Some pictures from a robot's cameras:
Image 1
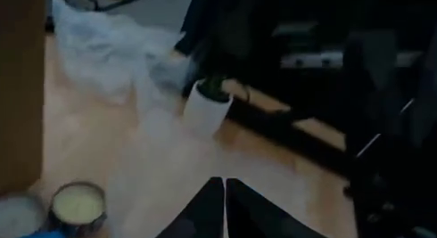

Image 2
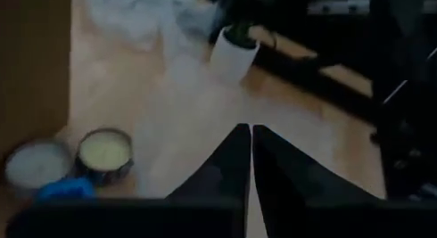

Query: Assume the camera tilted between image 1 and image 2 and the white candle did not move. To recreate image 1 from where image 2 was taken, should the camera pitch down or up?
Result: Up
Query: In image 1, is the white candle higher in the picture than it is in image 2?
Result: No
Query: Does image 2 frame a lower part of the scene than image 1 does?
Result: Yes
